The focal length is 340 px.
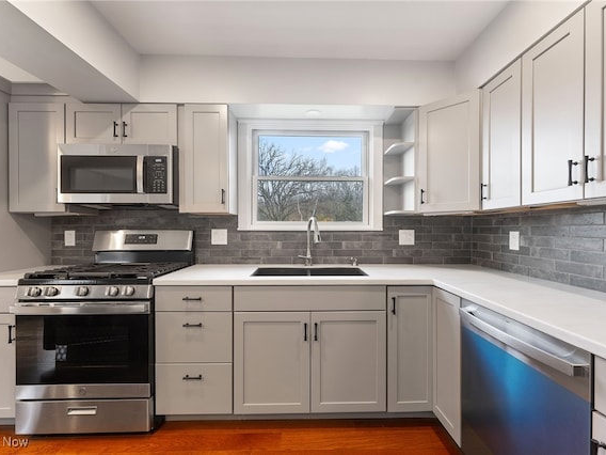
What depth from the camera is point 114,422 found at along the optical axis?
6.52 ft

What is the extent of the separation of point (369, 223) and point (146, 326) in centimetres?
178

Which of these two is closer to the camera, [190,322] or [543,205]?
[543,205]

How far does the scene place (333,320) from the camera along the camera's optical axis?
2.04 m

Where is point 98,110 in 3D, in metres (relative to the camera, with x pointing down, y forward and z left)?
(-0.82, 2.43, 1.43)

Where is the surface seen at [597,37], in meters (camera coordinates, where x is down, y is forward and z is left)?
(-0.70, 1.23, -1.09)

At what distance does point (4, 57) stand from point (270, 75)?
1.46 m

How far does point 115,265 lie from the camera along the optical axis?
246 centimetres

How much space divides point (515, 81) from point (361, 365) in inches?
69.9

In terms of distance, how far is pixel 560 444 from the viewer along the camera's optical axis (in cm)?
103

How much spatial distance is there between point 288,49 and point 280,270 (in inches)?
61.4

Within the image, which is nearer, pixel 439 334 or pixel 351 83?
pixel 439 334

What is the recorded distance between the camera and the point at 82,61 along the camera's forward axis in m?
1.87

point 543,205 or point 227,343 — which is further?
point 227,343

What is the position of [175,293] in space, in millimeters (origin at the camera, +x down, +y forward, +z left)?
(386, 2025, 748)

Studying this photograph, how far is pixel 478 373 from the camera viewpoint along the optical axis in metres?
1.53

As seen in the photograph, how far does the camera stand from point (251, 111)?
257cm

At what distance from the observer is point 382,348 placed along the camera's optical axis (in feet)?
6.69

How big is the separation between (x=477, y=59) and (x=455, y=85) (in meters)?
0.31

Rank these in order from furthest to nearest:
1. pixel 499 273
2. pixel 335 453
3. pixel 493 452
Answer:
pixel 499 273, pixel 335 453, pixel 493 452

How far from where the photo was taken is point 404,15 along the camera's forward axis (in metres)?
1.94

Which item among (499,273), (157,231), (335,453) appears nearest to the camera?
(335,453)

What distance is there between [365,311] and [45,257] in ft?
8.06
